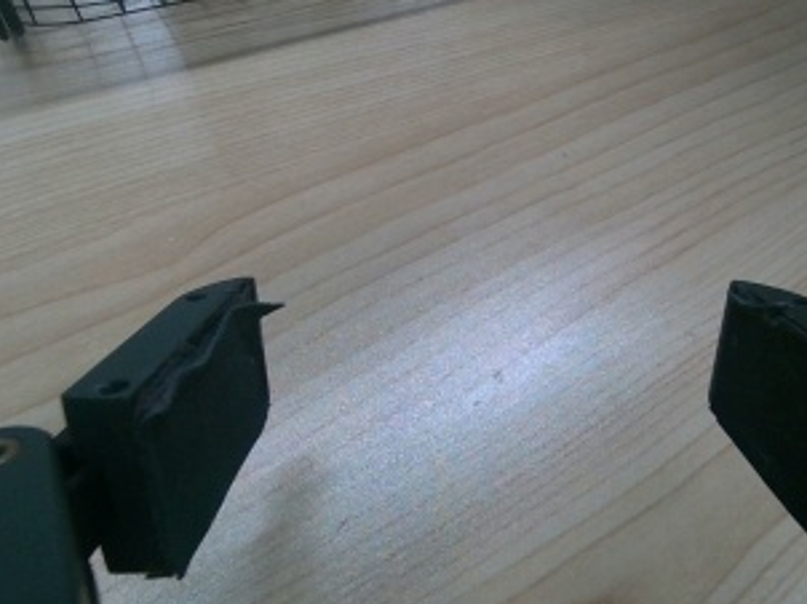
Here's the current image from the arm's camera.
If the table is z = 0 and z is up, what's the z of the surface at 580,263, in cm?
0.0 centimetres.
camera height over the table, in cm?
12.9 centimetres.
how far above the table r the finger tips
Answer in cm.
3.5 centimetres.
